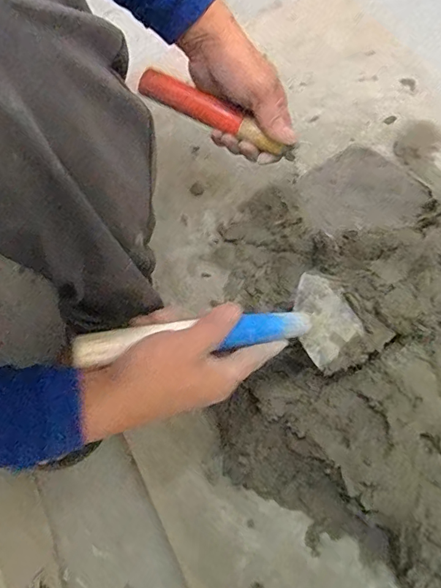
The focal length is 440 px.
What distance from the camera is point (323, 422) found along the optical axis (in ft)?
1.606

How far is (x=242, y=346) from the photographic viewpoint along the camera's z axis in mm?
383

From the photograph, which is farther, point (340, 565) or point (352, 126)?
point (352, 126)

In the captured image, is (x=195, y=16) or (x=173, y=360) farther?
(x=195, y=16)

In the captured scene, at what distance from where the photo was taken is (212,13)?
0.391 m

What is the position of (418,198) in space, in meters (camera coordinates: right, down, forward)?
(0.188, -0.094, 0.435)

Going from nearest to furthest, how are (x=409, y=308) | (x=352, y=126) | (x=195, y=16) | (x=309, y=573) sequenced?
(x=195, y=16) < (x=409, y=308) < (x=309, y=573) < (x=352, y=126)

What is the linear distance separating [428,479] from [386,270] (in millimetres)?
211

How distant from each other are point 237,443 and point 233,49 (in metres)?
0.411

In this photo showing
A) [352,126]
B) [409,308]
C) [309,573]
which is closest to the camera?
[409,308]

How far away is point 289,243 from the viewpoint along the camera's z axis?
1.941 feet

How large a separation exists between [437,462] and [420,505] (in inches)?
1.74

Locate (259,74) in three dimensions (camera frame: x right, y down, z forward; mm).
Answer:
(36, -210, 410)

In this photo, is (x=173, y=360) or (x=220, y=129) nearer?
(x=173, y=360)

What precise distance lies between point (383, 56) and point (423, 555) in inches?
27.13

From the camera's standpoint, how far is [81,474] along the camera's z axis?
1.827 feet

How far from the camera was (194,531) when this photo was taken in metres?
0.525

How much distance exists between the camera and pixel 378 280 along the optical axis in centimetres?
46.1

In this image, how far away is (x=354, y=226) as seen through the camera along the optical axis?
0.471 meters

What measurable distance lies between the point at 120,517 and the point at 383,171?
0.490 metres

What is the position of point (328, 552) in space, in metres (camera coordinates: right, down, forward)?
(0.116, 0.282, 0.521)

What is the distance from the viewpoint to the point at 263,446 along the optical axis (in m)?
0.509

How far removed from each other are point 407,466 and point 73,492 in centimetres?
38.4
